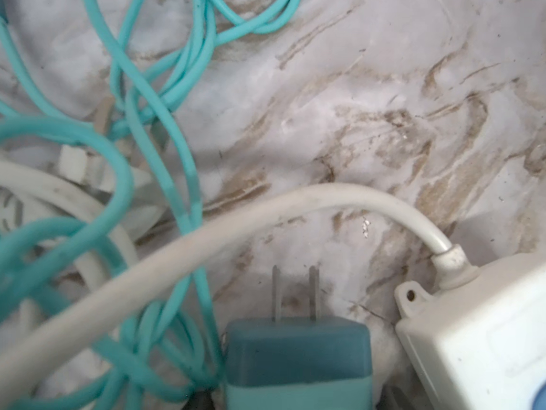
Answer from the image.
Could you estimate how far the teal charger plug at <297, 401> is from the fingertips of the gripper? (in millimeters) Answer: 17 millimeters
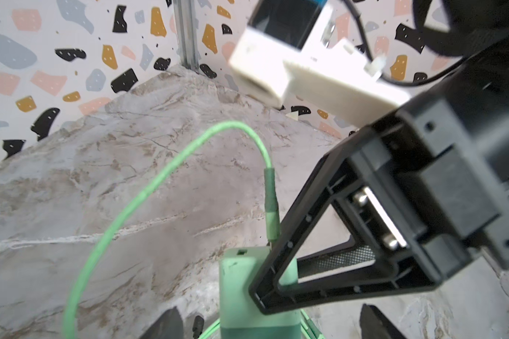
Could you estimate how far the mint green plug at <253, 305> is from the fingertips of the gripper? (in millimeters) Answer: 27 millimeters
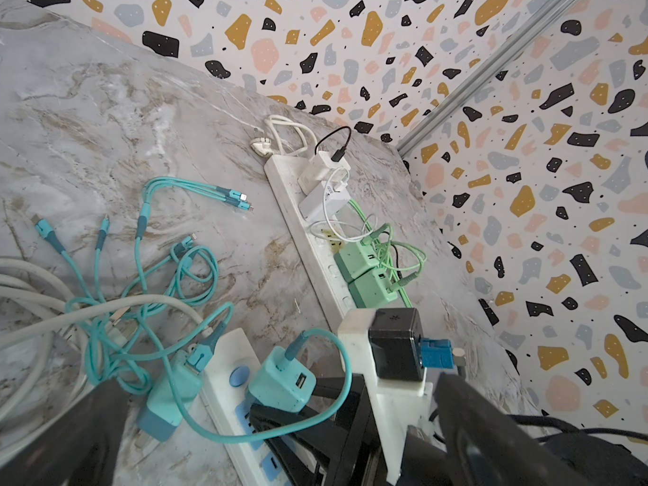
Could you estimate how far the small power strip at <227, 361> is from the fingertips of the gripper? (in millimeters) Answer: 201 millimeters
